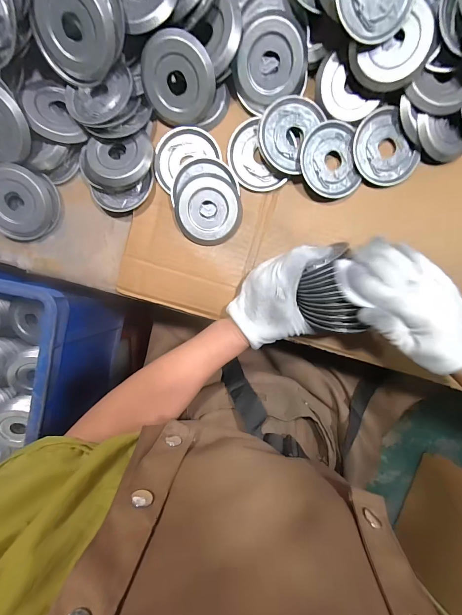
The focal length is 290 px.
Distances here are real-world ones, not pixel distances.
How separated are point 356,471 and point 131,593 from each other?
1.340 feet

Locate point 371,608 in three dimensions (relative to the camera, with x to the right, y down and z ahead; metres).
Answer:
(0.080, 0.171, 0.155)

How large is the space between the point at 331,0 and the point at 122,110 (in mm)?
251

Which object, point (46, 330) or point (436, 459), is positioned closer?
point (46, 330)

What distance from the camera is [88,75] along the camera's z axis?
0.383m

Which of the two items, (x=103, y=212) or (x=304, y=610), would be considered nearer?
(x=304, y=610)

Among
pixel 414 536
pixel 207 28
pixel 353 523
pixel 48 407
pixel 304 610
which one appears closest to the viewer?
pixel 304 610

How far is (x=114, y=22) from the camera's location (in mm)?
337

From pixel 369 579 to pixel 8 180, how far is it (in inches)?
20.78

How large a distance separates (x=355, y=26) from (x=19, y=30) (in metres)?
0.366

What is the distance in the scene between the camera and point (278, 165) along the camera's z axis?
376 mm

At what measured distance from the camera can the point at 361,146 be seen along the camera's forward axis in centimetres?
37.6

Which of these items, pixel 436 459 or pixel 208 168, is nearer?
pixel 208 168

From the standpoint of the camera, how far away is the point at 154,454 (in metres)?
0.236

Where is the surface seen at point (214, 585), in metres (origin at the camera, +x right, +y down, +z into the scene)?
(-0.009, 0.149, 0.147)

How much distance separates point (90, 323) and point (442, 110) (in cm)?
57.5

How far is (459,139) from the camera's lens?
1.210 ft

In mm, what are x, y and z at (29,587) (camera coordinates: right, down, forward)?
(-103, 143, 139)

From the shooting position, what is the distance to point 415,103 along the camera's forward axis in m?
0.354

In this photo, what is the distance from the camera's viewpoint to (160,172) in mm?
395

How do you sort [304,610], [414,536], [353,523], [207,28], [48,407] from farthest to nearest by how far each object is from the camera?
[414,536], [48,407], [207,28], [353,523], [304,610]

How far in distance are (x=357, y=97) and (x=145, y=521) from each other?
47.6 cm

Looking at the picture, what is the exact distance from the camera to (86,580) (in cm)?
14.2
